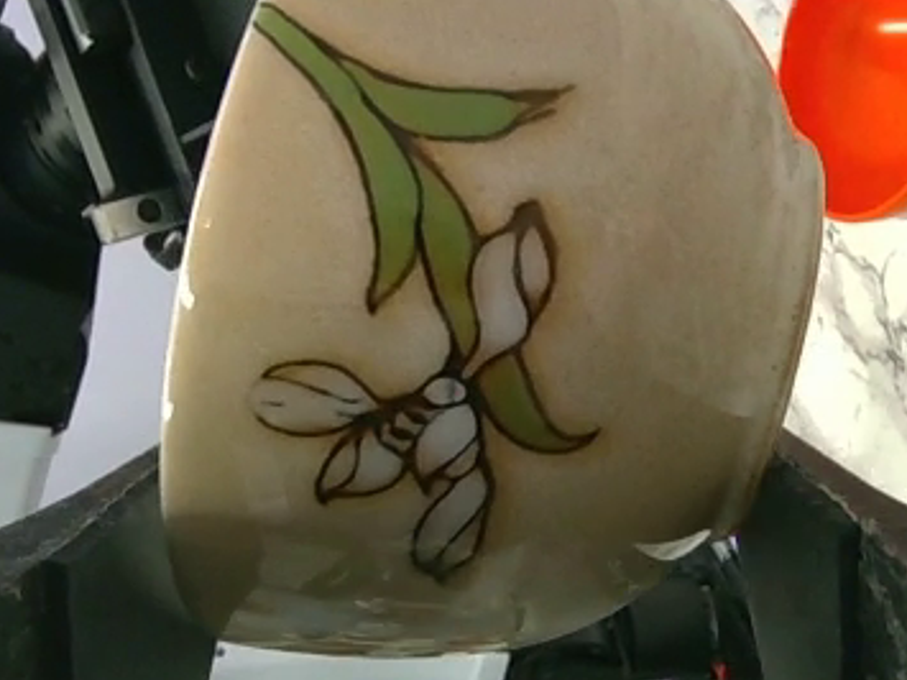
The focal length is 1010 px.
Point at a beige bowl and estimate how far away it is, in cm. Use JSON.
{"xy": [502, 267], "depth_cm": 9.8}
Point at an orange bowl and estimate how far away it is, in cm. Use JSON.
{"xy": [900, 37], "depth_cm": 37.2}
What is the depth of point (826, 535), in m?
0.10
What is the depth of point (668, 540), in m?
0.12
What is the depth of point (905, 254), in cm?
43.9
